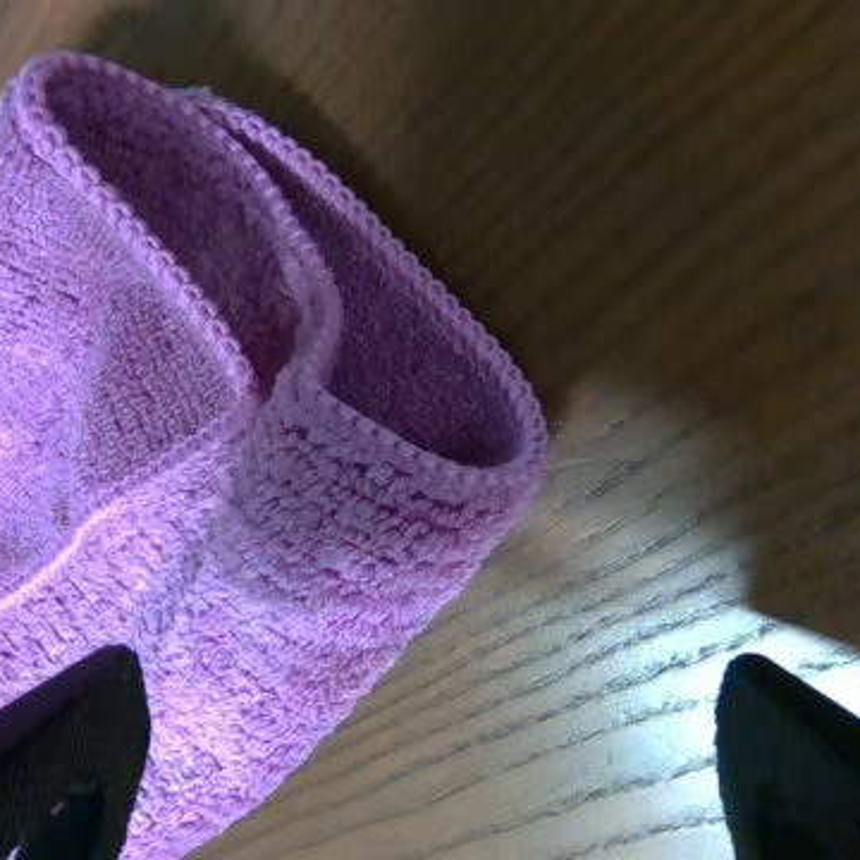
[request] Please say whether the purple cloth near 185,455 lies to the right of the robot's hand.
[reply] no
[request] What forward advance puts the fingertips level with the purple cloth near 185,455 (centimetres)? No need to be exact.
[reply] 3 cm
